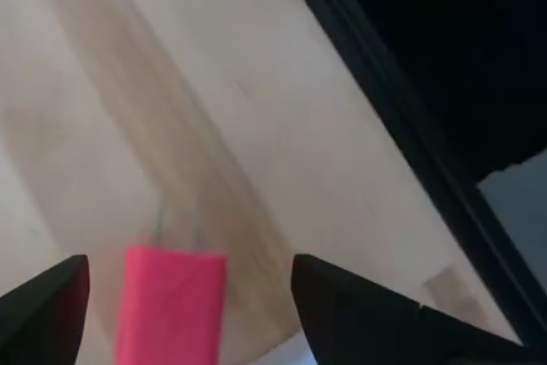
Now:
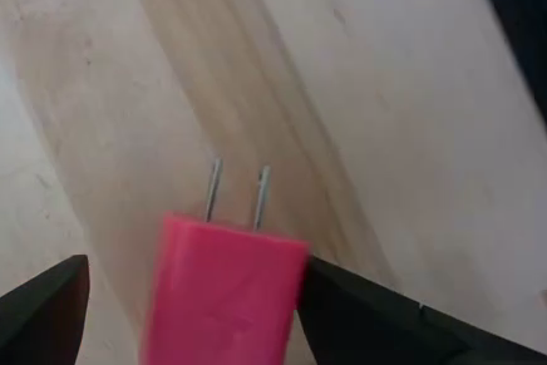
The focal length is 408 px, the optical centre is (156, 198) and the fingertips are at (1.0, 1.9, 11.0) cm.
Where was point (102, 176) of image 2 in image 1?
[77, 223]
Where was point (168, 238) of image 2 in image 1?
[128, 263]
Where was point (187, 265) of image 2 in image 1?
[143, 281]
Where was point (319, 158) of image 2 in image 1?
[239, 194]
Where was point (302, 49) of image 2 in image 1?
[219, 113]
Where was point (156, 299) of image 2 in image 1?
[123, 309]
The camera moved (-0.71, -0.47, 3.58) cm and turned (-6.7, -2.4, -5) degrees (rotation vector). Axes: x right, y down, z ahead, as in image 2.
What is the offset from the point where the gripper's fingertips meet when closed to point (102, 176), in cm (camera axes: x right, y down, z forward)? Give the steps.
Same point in image 1: (77, 223)
Lens distortion: small
Corrected for the turn = (77, 223) rotated by (6.7, 2.4, 5) degrees = (95, 169)
Disparity in x = 95 - 102 = -7 px, too small to triangulate
Estimated depth ≈ 11.6 cm
Right of the camera = (x - centre x) · depth / focal length = (102 - 156) · 11.6 / 408 = -1.5 cm
Down from the camera = (y - centre y) · depth / focal length = (176 - 198) · 11.6 / 408 = -0.6 cm
From the fingertips = (right, down, depth) - fingertips = (-1.5, -0.6, 11.6) - (1.0, 1.9, 11.0) = (-2.5, -2.5, 0.6) cm
Would the fingertips close on that exact spot? no
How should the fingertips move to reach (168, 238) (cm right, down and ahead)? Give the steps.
Same point in image 1: (128, 263)
Lens distortion: small
Corrected for the turn = (128, 263) rotated by (6.7, 2.4, 5) degrees = (142, 213)
Disparity in x = 142 - 168 = -26 px
Pixels from centre = 142 - 156 = -14 px
Depth = (focal length · move right - pixels from centre · move ahead) / disparity = (408 · (-0.71) - (-14) · 3.58) / (-26) = (-289.68 - (-50.12)) / (-26) = -239.56 / (-26) = 9.2 cm
Right of the camera = (x - centre x) · depth / focal length = (168 - 156) · 9.2 / 408 = 0.3 cm
Down from the camera = (y - centre y) · depth / focal length = (238 - 198) · 9.2 / 408 = 0.9 cm
From the fingertips = (right, down, depth) - fingertips = (0.3, 0.9, 9.2) - (1.0, 1.9, 11.0) = (-0.7, -1.0, -1.8) cm
Would the fingertips close on that exact spot? maybe
